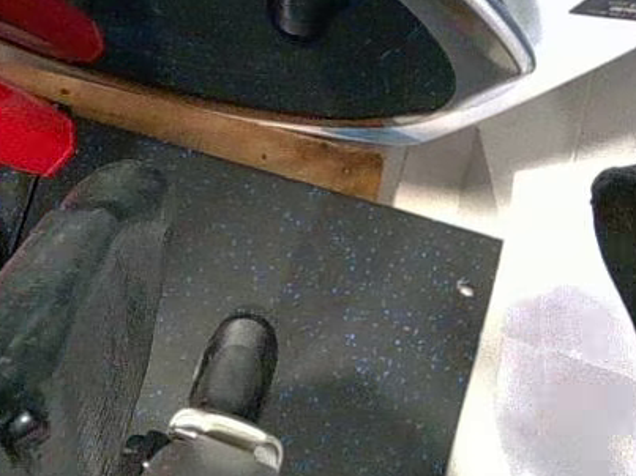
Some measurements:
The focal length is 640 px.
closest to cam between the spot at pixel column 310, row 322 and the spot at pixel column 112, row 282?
The spot at pixel column 112, row 282.
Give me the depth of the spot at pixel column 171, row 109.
69.6 cm.
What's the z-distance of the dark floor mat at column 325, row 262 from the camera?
65.4 cm.
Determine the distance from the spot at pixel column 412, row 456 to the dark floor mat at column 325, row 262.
21.5 cm.
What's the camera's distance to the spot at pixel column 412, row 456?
67.1 cm.
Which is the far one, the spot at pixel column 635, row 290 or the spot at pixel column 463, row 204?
The spot at pixel column 463, row 204.
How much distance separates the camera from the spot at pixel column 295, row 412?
65.7 cm.
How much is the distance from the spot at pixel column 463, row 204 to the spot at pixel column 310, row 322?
28.7 cm.
